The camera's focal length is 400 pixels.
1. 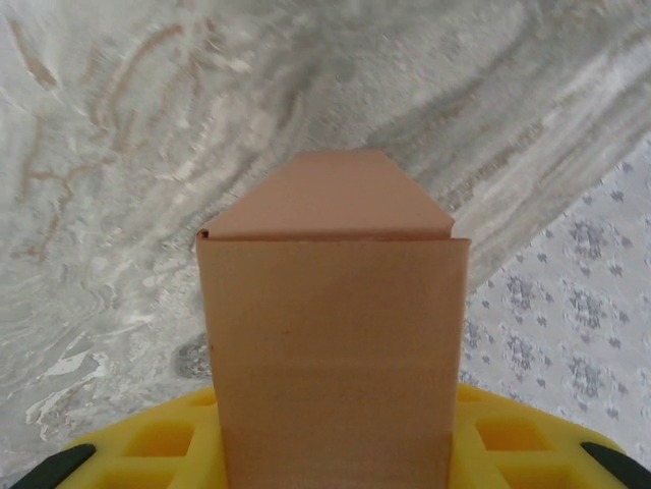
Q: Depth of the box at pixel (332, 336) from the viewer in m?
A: 0.063
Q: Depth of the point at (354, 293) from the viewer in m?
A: 0.061
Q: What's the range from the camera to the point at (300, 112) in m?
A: 0.197
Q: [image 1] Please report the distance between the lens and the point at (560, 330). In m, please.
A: 0.521
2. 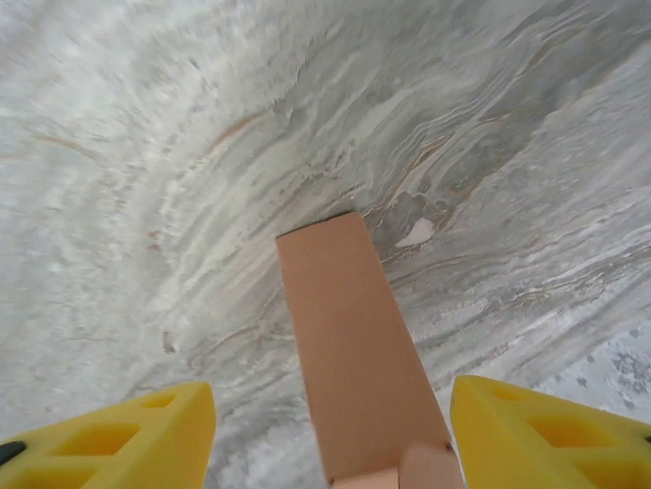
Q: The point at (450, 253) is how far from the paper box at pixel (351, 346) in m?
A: 0.115
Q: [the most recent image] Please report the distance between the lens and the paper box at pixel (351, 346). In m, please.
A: 0.141
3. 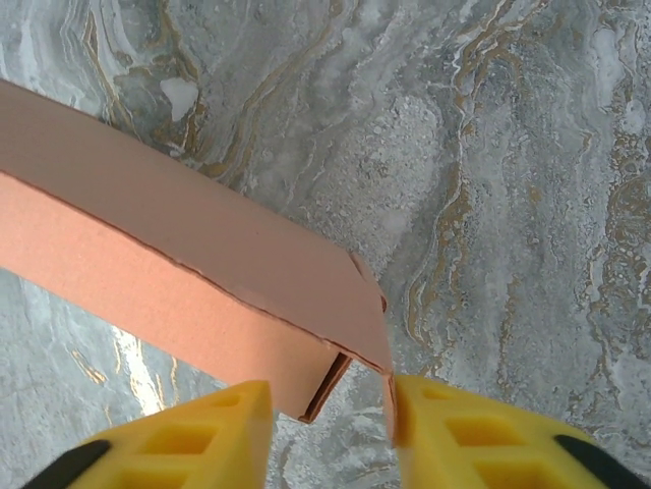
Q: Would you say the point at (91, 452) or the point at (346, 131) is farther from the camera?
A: point at (346, 131)
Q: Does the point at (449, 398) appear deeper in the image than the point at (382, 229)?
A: No
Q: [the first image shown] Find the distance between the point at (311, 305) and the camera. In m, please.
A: 0.062
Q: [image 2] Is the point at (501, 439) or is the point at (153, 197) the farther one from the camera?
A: point at (153, 197)
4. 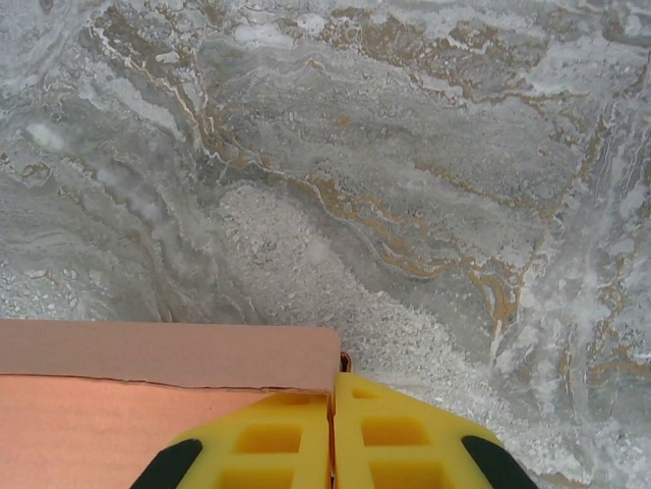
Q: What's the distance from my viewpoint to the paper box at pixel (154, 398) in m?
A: 0.095
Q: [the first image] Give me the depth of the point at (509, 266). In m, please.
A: 0.575
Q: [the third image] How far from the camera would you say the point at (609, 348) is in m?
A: 0.210
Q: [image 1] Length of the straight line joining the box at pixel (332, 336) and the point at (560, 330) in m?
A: 0.561
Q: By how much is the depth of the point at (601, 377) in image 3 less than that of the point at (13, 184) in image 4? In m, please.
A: 0.049
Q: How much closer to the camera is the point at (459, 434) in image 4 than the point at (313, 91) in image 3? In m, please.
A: 0.138
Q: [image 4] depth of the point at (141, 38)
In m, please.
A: 0.255
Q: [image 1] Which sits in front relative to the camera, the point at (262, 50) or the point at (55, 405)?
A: point at (262, 50)
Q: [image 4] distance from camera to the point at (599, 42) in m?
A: 0.200
